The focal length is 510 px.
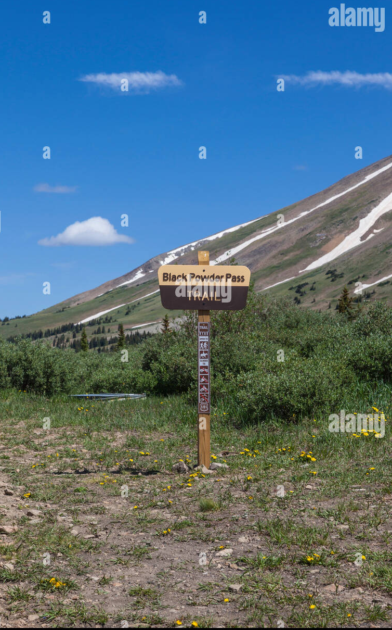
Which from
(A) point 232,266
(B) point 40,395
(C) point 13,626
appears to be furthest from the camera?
(B) point 40,395

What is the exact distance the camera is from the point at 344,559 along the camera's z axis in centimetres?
525

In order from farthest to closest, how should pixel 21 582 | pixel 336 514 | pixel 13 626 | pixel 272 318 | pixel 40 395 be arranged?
1. pixel 272 318
2. pixel 40 395
3. pixel 336 514
4. pixel 21 582
5. pixel 13 626

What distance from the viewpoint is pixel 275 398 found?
11.5m

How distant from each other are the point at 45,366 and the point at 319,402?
1145 cm

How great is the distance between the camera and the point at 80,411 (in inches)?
565

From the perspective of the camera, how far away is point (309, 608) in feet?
14.2

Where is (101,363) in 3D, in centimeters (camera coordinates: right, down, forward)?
(-528, 273, 2892)

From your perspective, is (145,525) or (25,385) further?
(25,385)

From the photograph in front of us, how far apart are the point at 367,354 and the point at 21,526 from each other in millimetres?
10829

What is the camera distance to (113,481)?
28.0 ft

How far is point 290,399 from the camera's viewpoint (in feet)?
37.2

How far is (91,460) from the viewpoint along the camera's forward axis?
9954 millimetres

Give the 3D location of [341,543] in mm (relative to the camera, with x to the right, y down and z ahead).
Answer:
(1597, 2504, 5620)

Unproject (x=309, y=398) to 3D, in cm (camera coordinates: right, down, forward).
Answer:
(253, 187, 1148)

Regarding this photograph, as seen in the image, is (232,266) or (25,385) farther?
(25,385)

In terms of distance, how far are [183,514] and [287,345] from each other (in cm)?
1521

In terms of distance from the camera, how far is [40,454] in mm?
10392

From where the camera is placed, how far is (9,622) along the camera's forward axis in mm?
4278

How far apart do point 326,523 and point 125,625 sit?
296cm

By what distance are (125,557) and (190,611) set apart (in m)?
1.40
